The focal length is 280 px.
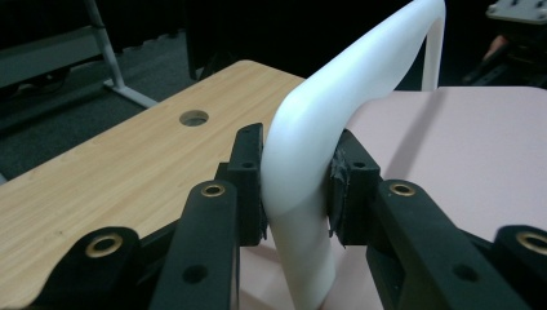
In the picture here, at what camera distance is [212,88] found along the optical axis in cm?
56.8

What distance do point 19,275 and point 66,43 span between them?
1.62 meters

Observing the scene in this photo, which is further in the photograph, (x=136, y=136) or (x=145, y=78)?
(x=145, y=78)

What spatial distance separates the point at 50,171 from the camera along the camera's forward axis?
0.38 meters

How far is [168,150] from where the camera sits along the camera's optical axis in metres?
0.42

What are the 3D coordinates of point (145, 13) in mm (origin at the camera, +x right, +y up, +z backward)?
(-1018, 1121, -2201)

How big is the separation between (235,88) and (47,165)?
0.34 metres

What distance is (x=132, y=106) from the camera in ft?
5.50

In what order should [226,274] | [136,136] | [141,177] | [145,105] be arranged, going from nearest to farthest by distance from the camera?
[226,274], [141,177], [136,136], [145,105]

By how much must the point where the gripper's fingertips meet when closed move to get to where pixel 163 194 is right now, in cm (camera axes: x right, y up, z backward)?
(-14.7, -5.5, -25.3)

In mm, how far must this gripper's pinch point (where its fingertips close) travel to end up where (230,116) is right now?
400

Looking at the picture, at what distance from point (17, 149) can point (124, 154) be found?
1414 millimetres

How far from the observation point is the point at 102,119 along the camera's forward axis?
157.2 cm

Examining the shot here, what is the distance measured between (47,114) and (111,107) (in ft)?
1.12

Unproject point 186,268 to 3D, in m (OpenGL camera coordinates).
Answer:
(-0.016, -0.021, -0.051)

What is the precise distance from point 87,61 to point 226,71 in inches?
76.02

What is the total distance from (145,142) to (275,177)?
15.84 inches

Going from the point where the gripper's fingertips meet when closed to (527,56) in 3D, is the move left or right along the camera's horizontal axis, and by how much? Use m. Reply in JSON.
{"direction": "right", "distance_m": 0.241}

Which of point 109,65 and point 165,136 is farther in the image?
point 109,65

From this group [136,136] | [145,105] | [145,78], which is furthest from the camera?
[145,78]

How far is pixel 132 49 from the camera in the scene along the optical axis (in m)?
2.27

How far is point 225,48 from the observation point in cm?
139.1

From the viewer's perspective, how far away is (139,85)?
1.85m

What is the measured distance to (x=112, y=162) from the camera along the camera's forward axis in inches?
15.70

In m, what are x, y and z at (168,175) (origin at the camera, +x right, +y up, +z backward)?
(-0.145, -0.027, -0.385)

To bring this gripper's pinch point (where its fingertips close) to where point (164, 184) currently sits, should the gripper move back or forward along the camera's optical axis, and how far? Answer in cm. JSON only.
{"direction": "forward", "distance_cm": 26.5}

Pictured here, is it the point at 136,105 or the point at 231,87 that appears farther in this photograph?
the point at 136,105
